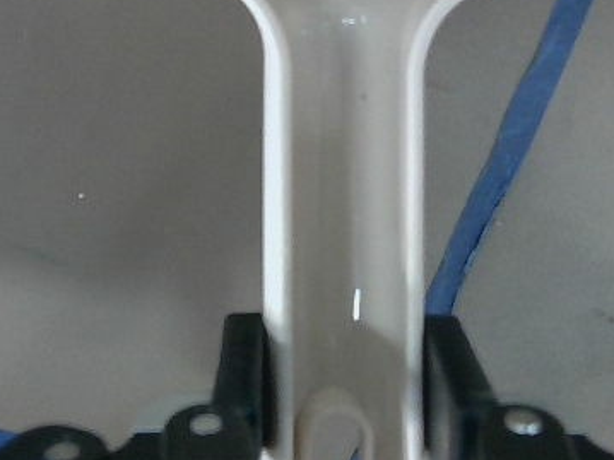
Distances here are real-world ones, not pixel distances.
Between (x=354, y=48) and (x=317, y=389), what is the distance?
6.7 centimetres

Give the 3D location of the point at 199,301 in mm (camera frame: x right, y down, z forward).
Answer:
(-31, 21, 234)

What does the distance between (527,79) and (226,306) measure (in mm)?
110

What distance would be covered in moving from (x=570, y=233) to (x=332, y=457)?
0.098m

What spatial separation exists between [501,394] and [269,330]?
0.132 m

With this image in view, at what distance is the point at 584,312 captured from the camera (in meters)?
0.254

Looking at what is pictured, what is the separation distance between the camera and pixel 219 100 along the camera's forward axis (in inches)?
8.69

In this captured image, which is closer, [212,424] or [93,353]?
[212,424]

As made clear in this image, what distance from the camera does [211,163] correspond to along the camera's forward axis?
22.5 cm

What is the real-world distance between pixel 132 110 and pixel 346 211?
0.282ft

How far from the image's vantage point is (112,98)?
21.6 centimetres

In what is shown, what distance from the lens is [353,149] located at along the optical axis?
159 mm

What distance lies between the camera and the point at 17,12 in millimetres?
207

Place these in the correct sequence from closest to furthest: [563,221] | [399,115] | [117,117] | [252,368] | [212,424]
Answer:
[212,424] < [252,368] < [399,115] < [117,117] < [563,221]

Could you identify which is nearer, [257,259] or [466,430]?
[466,430]

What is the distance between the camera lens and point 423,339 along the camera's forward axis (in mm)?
148

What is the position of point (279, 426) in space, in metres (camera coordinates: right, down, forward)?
(-0.005, 0.035, 0.146)

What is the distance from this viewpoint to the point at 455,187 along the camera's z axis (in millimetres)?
237

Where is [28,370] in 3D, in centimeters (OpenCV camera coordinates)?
(-8.1, 4.0, 23.1)

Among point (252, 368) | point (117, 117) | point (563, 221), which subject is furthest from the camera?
point (563, 221)

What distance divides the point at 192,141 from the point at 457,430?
12.7 centimetres

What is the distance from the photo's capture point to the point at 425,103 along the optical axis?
23.0 cm

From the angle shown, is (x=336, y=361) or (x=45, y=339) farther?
(x=45, y=339)
